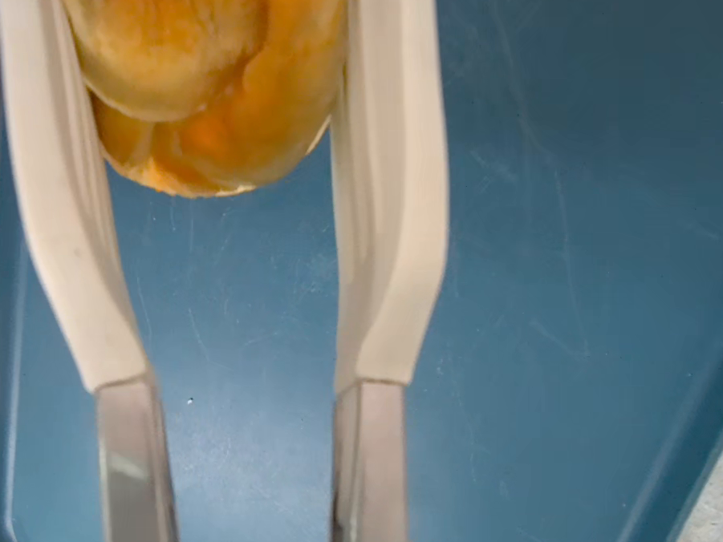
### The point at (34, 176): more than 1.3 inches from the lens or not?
yes

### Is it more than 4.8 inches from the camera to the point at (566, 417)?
yes

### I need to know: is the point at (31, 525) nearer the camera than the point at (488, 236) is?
no

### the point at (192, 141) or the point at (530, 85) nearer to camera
point at (192, 141)

